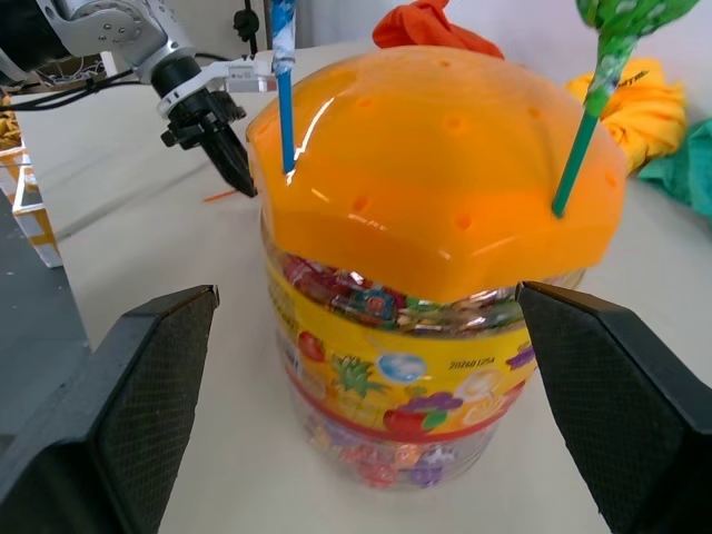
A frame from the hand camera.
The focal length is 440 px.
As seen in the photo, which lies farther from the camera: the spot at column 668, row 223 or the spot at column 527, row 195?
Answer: spot at column 668, row 223
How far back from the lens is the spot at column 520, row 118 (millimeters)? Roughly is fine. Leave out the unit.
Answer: 134
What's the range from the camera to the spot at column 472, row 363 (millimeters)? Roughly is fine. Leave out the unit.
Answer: 160
